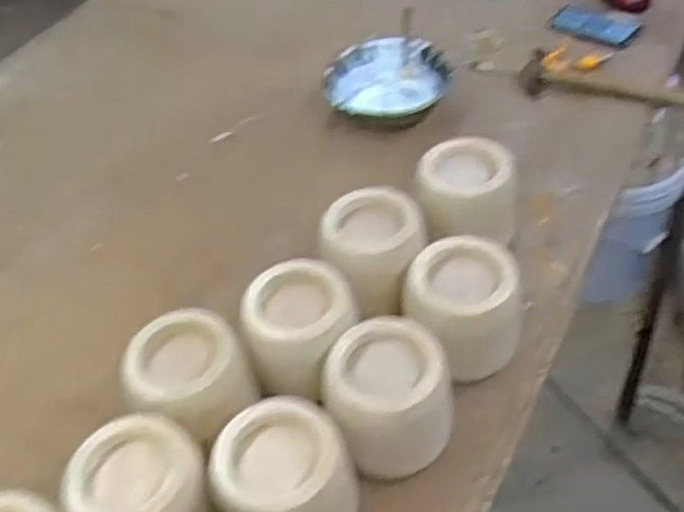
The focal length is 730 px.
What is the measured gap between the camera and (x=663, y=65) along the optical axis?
120.2 cm

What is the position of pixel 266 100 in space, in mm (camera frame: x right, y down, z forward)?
(-128, -267, 1252)

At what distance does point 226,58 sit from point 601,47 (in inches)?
25.39

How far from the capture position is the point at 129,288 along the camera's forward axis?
3.387ft

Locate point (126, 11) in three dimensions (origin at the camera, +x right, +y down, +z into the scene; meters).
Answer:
(-0.409, -0.464, 1.390)

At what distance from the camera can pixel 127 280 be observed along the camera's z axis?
1.039 metres

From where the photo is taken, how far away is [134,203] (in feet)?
3.646

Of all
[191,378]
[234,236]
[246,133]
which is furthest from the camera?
[246,133]

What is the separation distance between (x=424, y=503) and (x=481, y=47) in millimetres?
813

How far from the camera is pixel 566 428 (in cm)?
141.4

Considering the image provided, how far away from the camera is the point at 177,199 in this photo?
112.0 centimetres

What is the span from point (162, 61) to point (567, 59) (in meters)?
0.699

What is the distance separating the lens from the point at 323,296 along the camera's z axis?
82.9 cm

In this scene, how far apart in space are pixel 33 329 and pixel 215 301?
0.812 ft

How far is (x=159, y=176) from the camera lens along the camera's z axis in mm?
1140

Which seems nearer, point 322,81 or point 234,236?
point 234,236

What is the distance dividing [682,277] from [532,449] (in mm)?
452

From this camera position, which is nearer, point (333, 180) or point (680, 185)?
point (333, 180)

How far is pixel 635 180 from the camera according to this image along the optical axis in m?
1.374

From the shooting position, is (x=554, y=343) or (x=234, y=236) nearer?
(x=554, y=343)

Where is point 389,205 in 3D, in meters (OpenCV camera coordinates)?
(0.058, -0.062, 0.898)

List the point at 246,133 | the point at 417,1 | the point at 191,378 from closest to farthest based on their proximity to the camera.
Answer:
the point at 191,378 → the point at 246,133 → the point at 417,1

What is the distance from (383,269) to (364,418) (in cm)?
19.4
